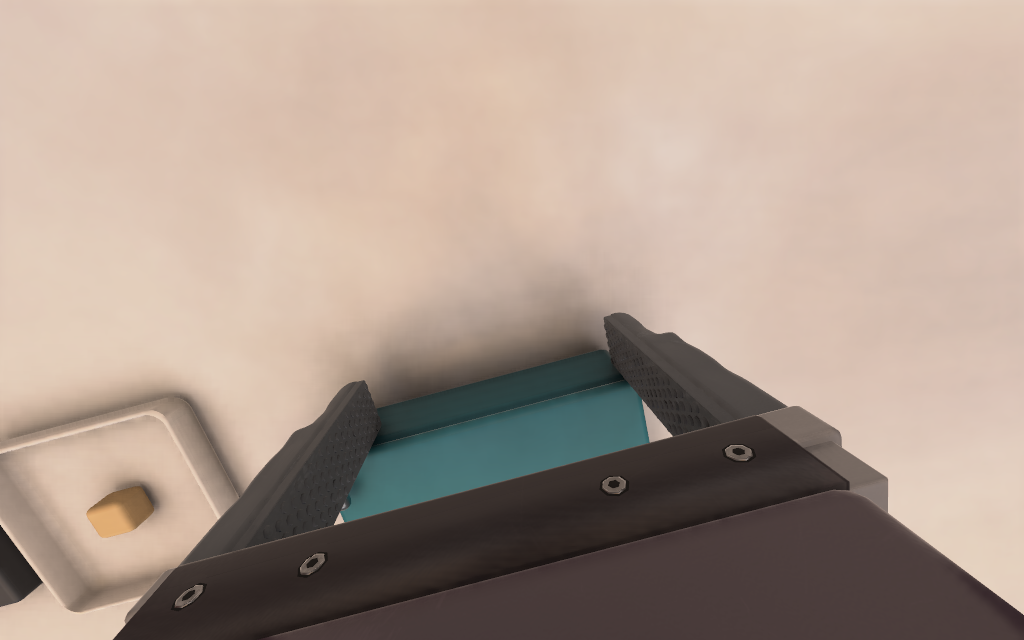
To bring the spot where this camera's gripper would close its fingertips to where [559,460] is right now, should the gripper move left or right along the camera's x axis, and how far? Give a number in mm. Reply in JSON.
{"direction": "right", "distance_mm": 31}

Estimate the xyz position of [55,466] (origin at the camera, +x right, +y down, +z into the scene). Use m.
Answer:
(-0.235, 0.075, 0.206)

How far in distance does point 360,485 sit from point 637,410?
122 mm

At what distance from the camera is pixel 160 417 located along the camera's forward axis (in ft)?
0.612

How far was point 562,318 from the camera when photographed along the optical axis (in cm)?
20.6

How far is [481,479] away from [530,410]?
0.038 meters

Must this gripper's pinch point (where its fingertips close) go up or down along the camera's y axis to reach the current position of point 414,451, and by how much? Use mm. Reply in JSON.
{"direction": "down", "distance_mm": 32}

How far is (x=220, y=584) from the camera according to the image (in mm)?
66

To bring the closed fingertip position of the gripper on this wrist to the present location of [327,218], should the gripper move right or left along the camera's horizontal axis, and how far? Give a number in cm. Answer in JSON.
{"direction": "left", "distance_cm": 7.6}

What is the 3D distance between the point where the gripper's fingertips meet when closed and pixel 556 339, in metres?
0.044

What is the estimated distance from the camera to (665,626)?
42 mm

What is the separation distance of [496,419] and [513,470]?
25 millimetres

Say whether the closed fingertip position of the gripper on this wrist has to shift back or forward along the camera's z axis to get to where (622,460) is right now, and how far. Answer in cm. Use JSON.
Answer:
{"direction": "back", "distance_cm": 11.4}

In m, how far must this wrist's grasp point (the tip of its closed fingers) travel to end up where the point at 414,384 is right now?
0.050

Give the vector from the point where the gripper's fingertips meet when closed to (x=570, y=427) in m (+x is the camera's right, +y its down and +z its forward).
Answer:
(0.035, 0.022, -0.014)

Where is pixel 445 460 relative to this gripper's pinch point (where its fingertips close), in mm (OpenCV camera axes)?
(-18, 36, -14)

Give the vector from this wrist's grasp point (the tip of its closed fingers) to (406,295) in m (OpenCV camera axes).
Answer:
(-0.042, -0.036, 0.013)

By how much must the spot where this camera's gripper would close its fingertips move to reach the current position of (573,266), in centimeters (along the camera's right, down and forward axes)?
(4.1, -5.0, 1.5)

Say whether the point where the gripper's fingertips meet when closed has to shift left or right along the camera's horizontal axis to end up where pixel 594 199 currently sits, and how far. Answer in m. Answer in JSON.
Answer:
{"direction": "right", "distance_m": 0.049}

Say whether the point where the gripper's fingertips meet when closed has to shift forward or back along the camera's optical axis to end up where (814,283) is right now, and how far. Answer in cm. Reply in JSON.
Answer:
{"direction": "forward", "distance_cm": 2.6}
